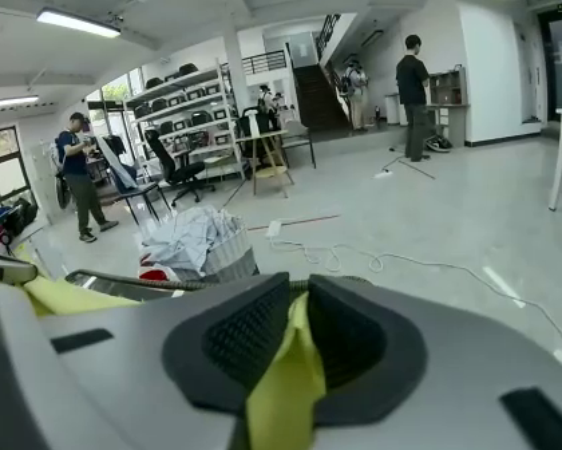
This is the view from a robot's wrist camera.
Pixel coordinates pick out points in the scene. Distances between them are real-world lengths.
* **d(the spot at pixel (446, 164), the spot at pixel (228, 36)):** 3.92 m.
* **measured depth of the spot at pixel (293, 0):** 2.00 m.
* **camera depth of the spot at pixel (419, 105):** 1.91 m.
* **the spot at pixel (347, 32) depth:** 2.96 m.
